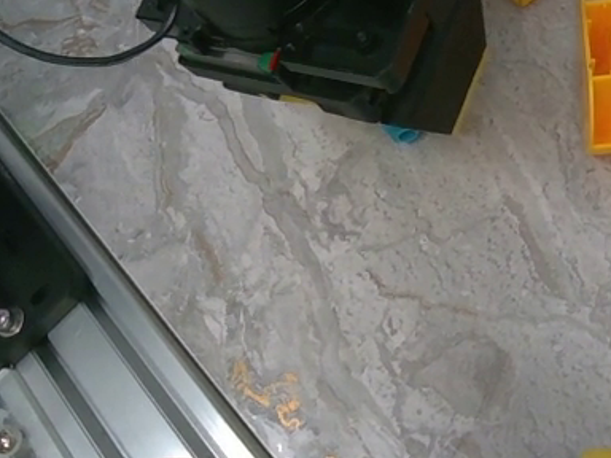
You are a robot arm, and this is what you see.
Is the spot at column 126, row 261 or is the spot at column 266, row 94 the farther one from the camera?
It's the spot at column 126, row 261.

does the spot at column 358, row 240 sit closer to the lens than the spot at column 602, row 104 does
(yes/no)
no

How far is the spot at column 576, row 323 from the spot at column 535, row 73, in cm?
It's about 10.6 cm.

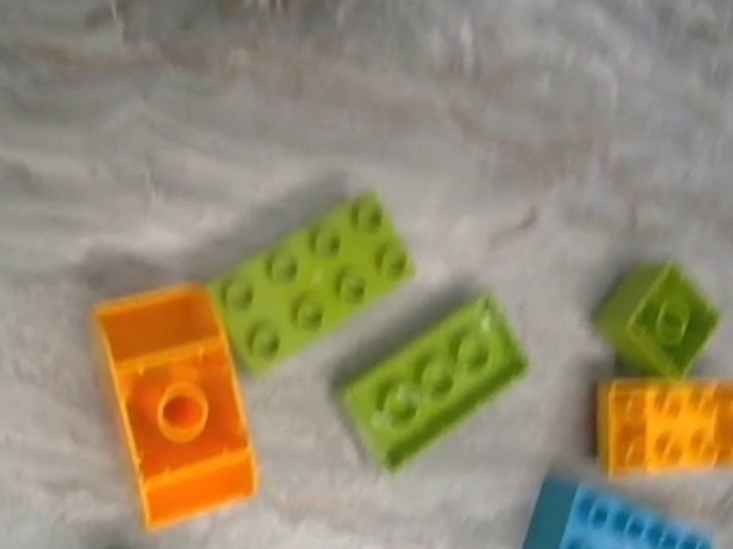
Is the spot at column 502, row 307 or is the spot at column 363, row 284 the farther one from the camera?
It's the spot at column 502, row 307.

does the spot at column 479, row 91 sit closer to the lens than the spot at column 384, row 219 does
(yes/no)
no

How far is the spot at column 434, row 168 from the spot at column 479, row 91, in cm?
It's about 3.4 cm.

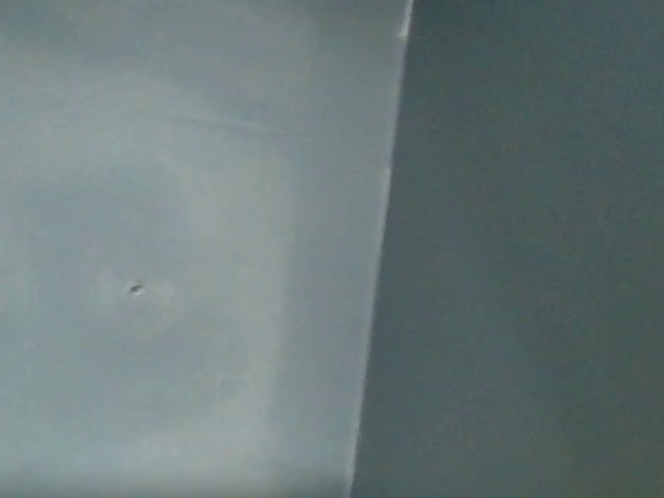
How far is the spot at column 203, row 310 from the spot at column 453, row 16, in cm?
It's about 9.8 cm.

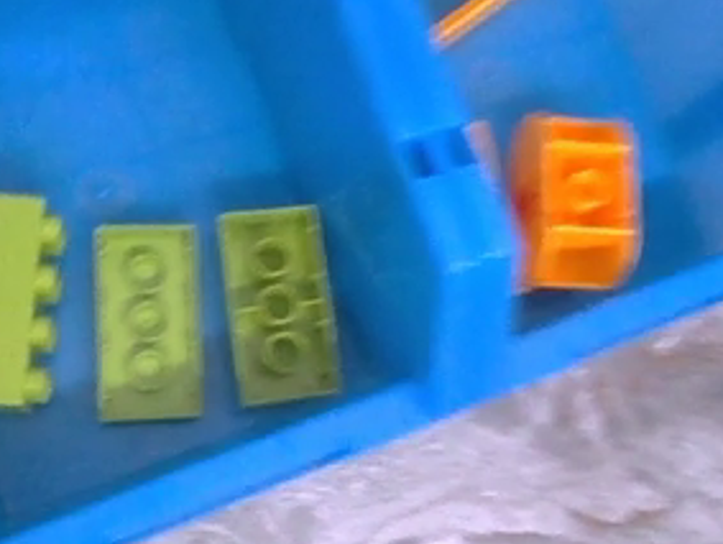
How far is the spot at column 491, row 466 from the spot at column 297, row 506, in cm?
It's about 7.2 cm.

